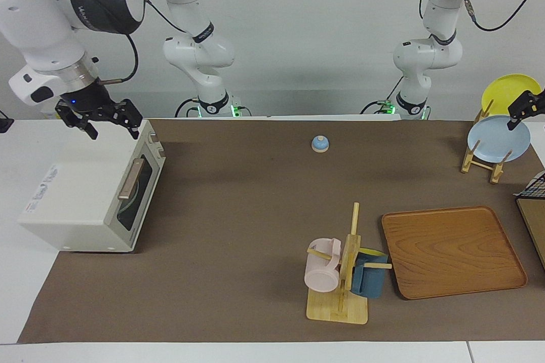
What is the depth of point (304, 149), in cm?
116.4
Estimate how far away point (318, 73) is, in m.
1.782
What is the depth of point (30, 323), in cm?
79.7
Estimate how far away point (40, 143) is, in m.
1.145
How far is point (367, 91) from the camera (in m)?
1.910
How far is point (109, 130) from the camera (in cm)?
91.8
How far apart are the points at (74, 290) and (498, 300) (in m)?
1.155
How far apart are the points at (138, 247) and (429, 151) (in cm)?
102.4
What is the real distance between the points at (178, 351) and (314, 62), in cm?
148.8
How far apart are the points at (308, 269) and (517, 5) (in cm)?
166.6
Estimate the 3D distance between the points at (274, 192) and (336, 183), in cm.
21.3
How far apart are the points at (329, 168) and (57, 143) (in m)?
0.997
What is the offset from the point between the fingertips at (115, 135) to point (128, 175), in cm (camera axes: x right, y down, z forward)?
-4.5, 9.0, 12.6
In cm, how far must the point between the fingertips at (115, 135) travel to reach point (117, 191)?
16.7
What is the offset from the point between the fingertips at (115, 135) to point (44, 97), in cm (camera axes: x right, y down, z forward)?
-0.4, -3.8, -18.6
